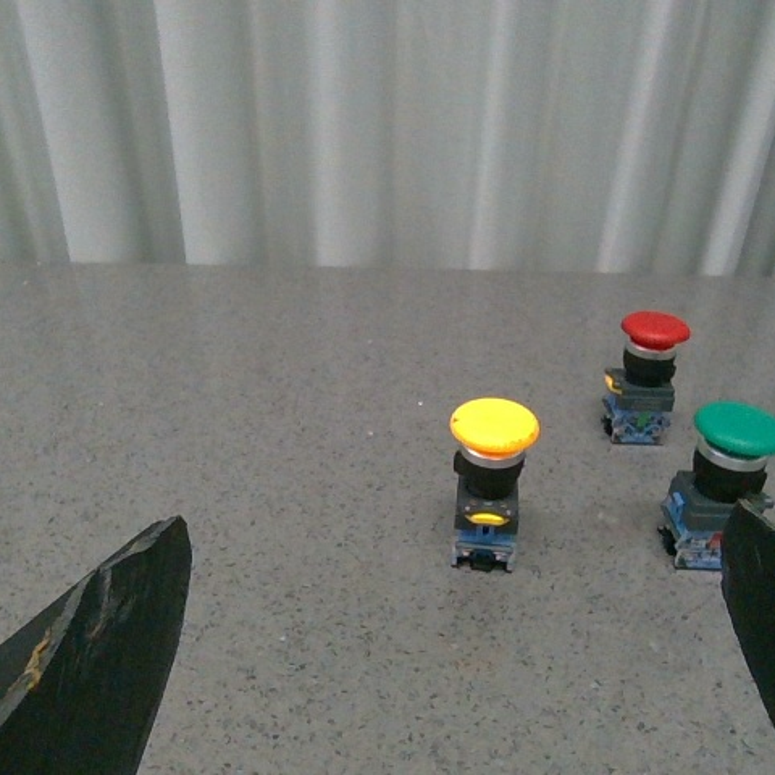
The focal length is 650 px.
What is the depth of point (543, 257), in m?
0.712
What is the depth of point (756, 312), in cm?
60.5
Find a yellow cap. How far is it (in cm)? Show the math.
Position in the image: (491, 427)
Endpoints: (451, 427), (538, 427)
Size in the image = 538 - 451 = 87 px
Real size ~ 3.8 cm
Depth = focal length * real size / size in the image = 650 * 3.8 / 87 = 28.4 cm
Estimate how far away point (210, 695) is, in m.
0.245
